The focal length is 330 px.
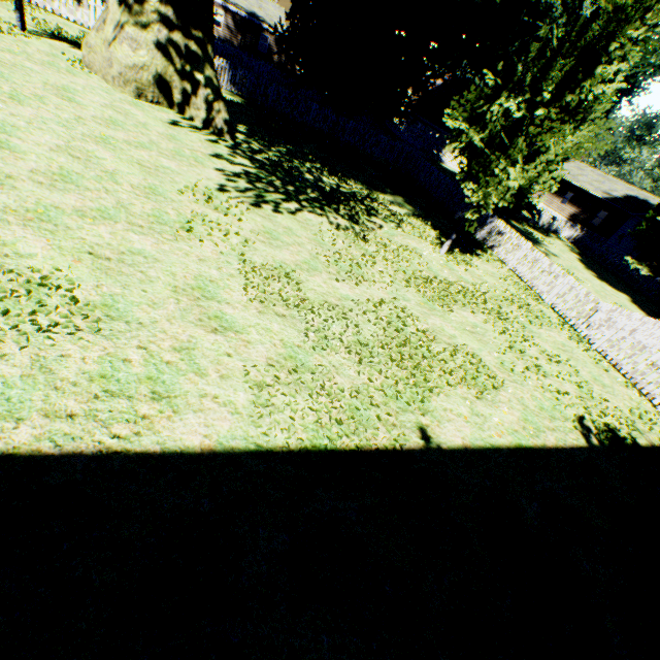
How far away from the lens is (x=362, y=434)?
15.2 feet

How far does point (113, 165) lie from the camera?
23.9 feet

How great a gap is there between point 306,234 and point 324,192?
4.39 metres

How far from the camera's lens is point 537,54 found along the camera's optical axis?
28.5ft

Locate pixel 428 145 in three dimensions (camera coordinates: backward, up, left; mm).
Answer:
(-37594, 20970, -11219)

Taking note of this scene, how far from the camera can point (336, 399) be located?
4848 mm

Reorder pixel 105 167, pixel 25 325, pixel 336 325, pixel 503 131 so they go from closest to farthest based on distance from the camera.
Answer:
1. pixel 25 325
2. pixel 336 325
3. pixel 105 167
4. pixel 503 131

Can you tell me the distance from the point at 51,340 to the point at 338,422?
360 centimetres

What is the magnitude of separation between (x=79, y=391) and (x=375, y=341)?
15.2 ft

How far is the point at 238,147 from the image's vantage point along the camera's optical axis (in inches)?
468

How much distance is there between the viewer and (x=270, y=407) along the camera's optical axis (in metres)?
4.35

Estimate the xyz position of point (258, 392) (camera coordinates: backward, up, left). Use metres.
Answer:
(-4.45, -0.84, 0.97)

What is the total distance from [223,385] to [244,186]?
24.0ft

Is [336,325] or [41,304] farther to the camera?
[336,325]

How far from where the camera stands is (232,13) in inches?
1403

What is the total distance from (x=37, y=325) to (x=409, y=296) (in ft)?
23.9

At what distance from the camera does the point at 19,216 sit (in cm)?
501

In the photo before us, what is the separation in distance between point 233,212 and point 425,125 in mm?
57634

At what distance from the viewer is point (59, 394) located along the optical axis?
11.2 ft

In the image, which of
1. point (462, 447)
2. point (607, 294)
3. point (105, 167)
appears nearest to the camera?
point (462, 447)

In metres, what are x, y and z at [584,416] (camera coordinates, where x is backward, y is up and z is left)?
(-7.49, -1.95, -5.77)

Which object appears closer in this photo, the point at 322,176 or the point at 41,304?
the point at 41,304

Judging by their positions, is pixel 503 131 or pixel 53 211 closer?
pixel 53 211
